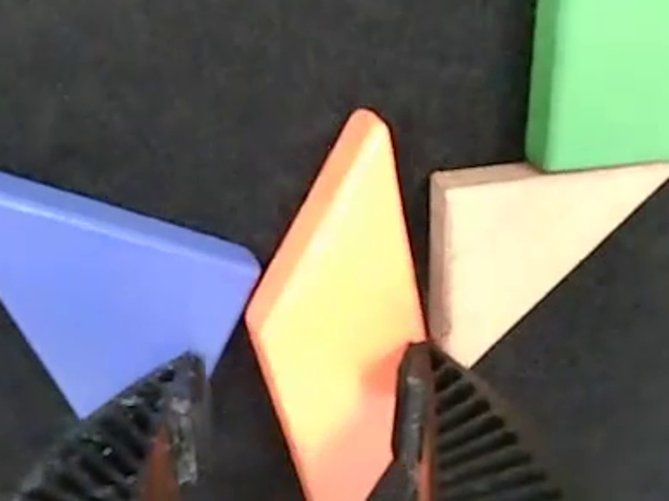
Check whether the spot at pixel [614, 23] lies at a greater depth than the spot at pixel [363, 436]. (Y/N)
N
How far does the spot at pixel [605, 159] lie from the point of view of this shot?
11.2 cm
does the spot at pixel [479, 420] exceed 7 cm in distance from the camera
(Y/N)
Y
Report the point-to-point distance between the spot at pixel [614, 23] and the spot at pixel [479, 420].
5.4 cm
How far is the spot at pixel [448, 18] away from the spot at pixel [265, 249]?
4.2 cm
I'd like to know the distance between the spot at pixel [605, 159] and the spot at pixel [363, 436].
5.7 cm
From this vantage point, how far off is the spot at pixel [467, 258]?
11.8 cm
